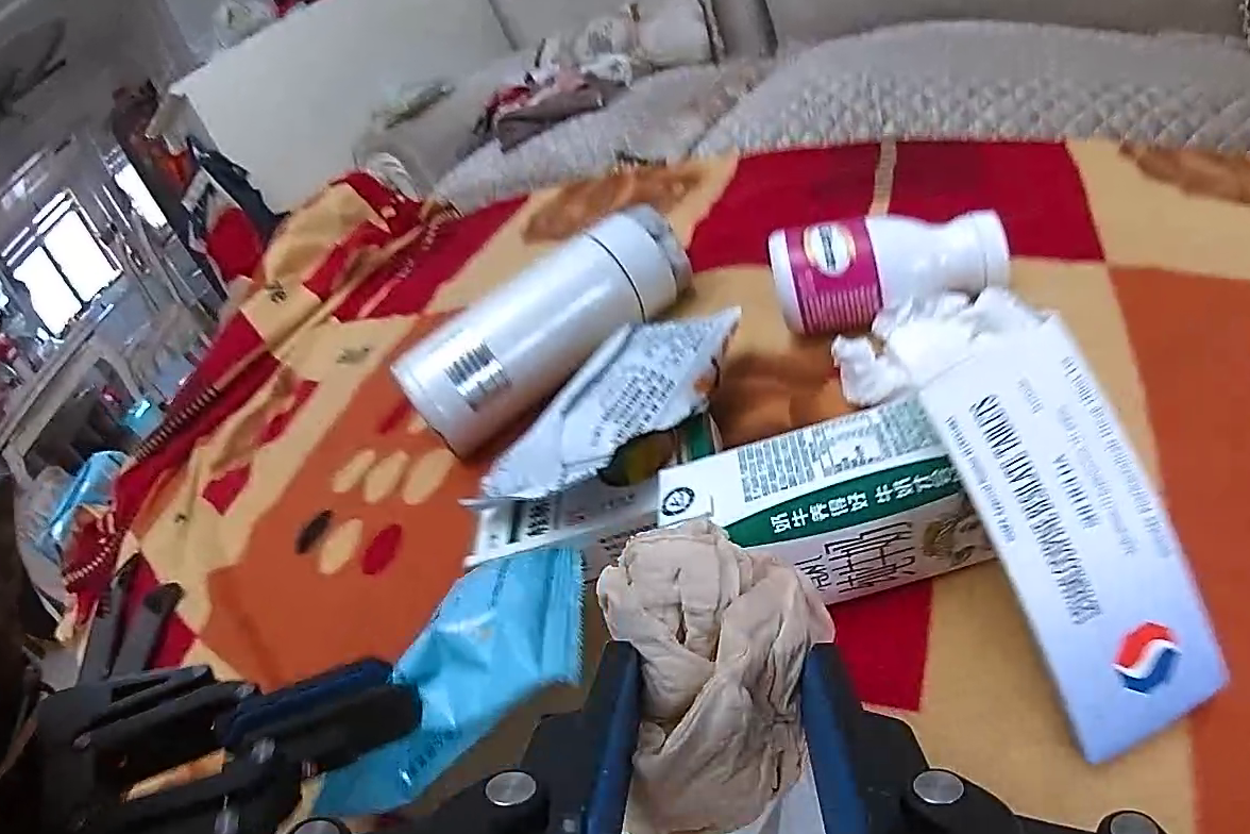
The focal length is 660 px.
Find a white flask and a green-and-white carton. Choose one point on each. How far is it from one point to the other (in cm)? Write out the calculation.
White flask: at (544, 329), depth ~ 31.7 cm
Green-and-white carton: at (831, 499), depth ~ 17.5 cm
Gap across the image ~ 14.4 cm
Depth gap = 31.7 - 17.5 = 14.2 cm
Straight-line distance = sqrt(gap across the image**2 + depth gap**2) = sqrt(14.4**2 + 14.2**2) = 20.2 cm
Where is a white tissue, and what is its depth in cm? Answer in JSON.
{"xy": [927, 339], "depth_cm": 15.4}
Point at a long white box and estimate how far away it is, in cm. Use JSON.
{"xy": [1076, 531], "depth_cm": 14.2}
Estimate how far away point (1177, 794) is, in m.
0.13
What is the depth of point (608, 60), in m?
1.34
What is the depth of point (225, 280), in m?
1.34
